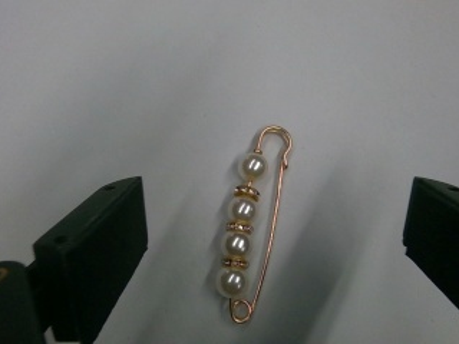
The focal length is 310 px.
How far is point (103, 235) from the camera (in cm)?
7.0
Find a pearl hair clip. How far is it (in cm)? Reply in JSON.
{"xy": [231, 283], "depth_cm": 11.0}
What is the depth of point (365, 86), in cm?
14.5
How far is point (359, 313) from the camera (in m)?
0.119
